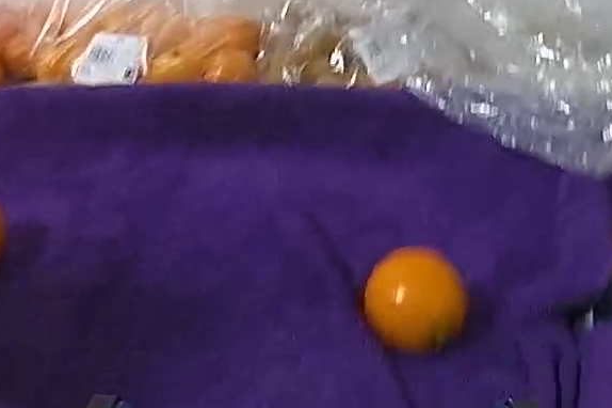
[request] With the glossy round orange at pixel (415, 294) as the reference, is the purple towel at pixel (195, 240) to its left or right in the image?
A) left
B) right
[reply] A
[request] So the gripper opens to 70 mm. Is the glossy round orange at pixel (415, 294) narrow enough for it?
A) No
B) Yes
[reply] B
